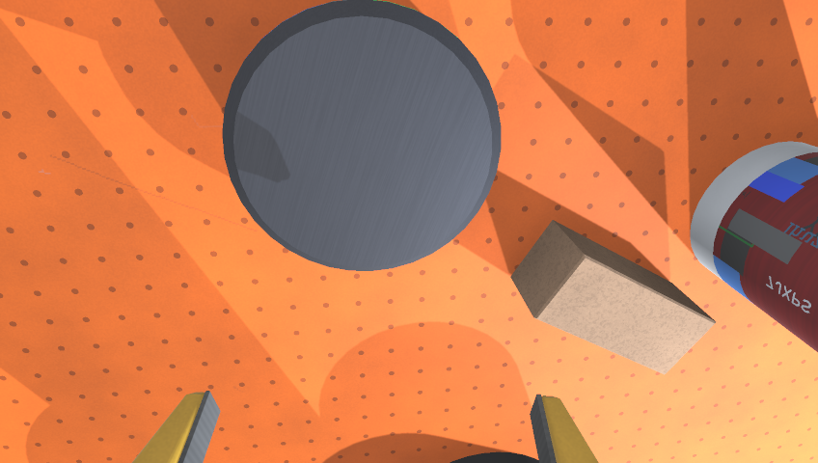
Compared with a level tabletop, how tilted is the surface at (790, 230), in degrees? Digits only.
90
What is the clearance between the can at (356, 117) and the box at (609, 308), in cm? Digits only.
4.5
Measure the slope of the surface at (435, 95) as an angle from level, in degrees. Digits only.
0
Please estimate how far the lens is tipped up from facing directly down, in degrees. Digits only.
27
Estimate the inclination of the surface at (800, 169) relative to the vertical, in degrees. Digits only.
0
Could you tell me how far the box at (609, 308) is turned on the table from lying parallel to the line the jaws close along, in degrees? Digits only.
29
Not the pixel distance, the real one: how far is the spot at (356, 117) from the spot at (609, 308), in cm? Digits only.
12.2
